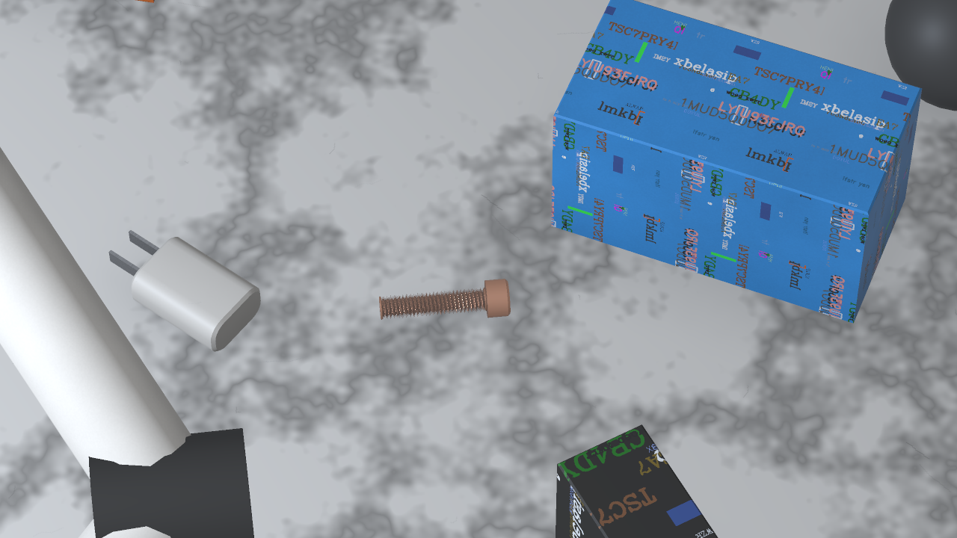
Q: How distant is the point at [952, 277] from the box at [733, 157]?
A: Around 12 centimetres
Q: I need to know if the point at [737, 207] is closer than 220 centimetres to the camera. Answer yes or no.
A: Yes
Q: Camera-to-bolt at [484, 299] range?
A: Around 149 centimetres
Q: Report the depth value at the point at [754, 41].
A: Around 149 centimetres
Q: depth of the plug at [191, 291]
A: Around 149 centimetres
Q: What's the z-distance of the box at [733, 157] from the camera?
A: Around 145 centimetres
